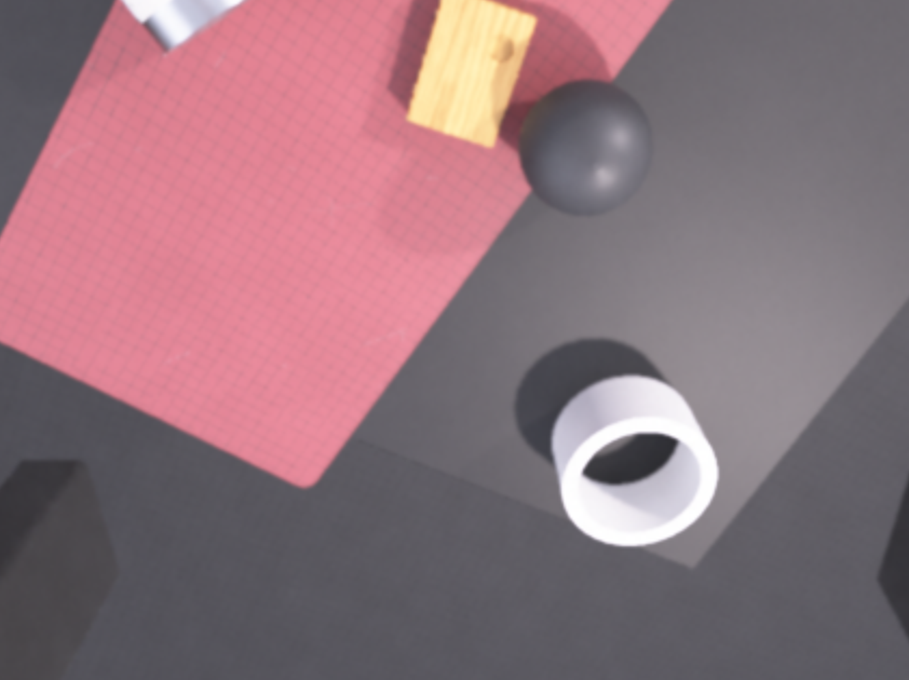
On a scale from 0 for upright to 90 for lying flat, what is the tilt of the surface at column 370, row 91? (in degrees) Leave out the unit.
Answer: 90
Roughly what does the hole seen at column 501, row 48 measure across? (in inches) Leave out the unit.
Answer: 0.5
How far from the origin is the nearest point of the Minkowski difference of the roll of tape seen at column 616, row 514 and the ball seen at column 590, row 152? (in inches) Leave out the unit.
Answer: 4.8
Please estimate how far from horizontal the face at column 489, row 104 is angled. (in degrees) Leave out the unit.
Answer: 0
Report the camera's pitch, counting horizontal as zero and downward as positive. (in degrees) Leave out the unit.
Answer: 63
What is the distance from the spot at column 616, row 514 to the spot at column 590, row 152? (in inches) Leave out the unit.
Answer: 9.7
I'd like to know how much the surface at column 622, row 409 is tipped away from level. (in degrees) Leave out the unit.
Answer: 90
